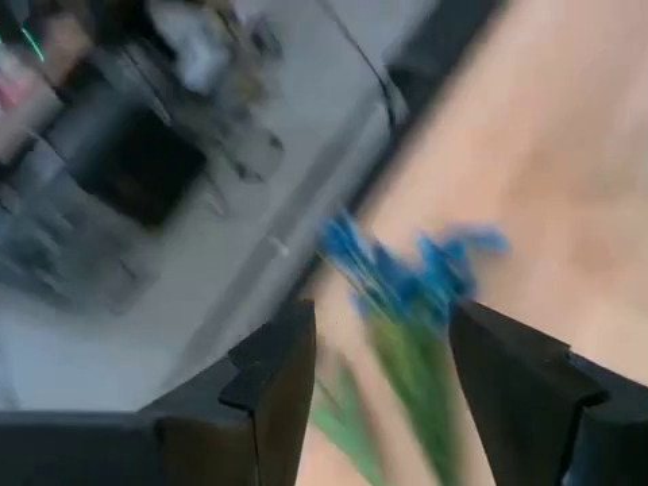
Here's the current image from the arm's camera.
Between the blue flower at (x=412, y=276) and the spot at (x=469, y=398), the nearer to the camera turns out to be the spot at (x=469, y=398).
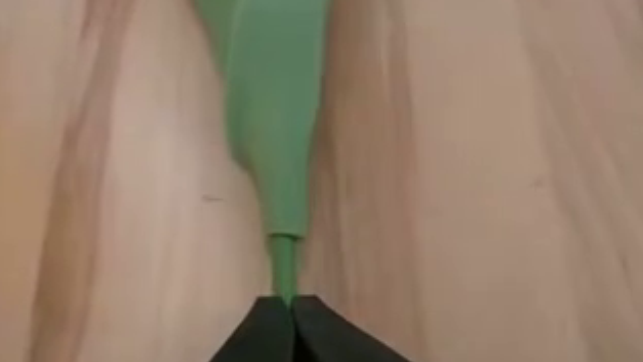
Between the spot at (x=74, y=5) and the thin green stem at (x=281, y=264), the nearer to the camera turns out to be the thin green stem at (x=281, y=264).
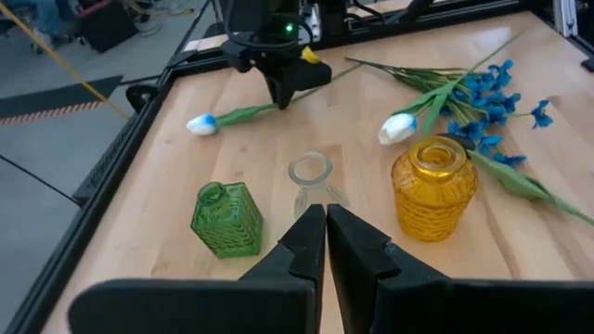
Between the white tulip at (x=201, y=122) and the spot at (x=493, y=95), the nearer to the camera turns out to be the spot at (x=493, y=95).
